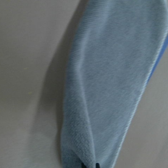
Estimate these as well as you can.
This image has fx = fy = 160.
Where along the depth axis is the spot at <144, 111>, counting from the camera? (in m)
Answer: approx. 0.241 m
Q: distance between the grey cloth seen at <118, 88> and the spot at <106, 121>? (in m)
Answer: approx. 0.044 m
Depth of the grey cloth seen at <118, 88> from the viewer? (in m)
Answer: approx. 0.207 m
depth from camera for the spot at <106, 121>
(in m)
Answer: approx. 0.204 m
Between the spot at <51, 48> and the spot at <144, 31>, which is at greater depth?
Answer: the spot at <144, 31>
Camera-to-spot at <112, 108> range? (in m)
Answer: approx. 0.207 m
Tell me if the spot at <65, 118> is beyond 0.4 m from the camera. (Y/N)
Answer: N
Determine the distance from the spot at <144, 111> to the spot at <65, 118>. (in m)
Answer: approx. 0.126 m
